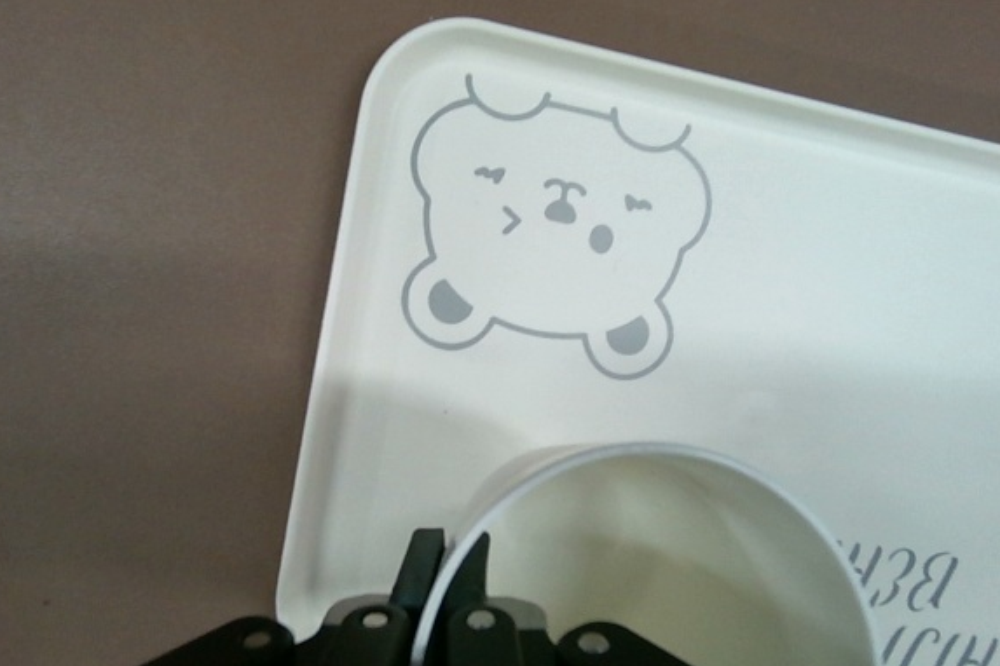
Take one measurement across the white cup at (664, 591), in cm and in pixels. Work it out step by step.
True span ≈ 8.4 cm
Edges: (437, 580), (863, 601)
Span in the image = √((863 − 437)² + (601 − 580)²) = 427 px
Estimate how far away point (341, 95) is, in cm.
22.1
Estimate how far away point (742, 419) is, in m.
0.240
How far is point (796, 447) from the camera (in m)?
0.244
